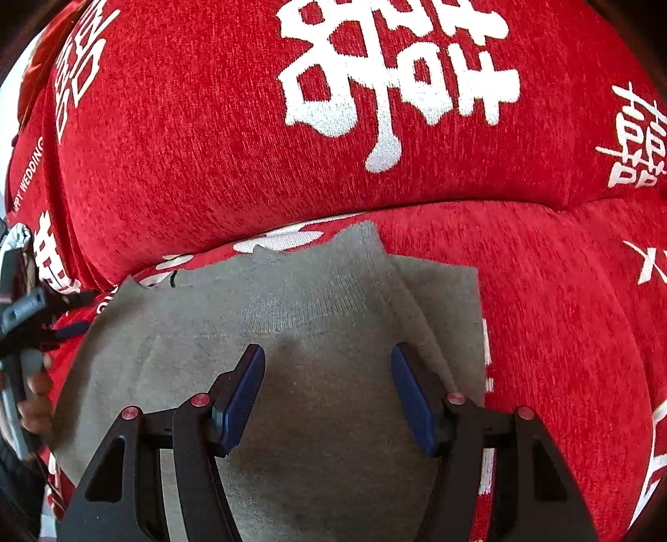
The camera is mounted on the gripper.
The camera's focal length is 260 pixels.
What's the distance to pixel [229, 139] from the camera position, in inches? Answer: 6.8 in
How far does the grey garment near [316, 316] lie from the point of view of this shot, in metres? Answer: 0.151 m
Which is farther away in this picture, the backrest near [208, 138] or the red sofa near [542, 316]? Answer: the backrest
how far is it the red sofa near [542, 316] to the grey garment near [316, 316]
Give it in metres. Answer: 0.146 m
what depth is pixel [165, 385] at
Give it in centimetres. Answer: 14.5 cm
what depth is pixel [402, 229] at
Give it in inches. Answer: 8.3 in
